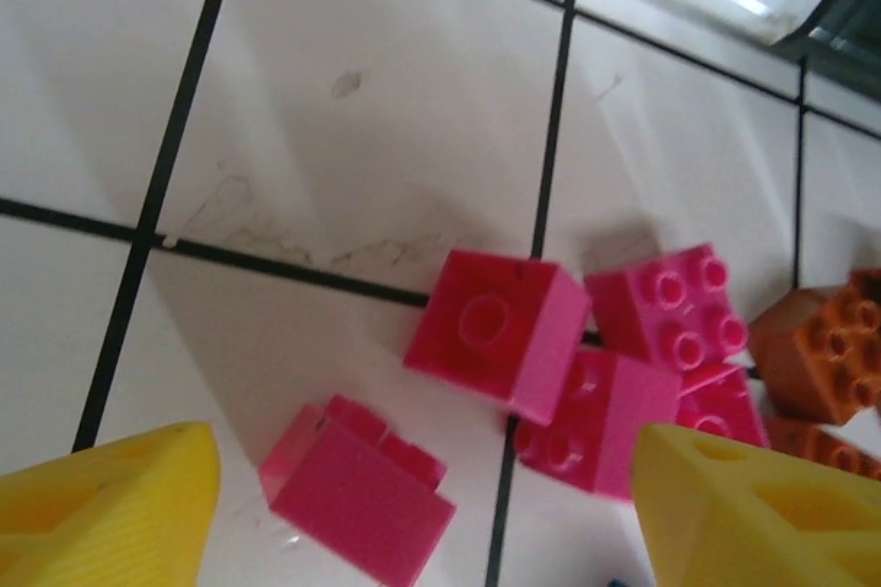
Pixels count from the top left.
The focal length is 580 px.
If a right-to-left scan line sweeps across the photo, does it pass the gripper before or after the magenta brick at (615, 394)?
Answer:
after
Looking through the wrist camera, on which side of the gripper would you not find the magenta brick at (615, 394): left or right?
Answer:
left
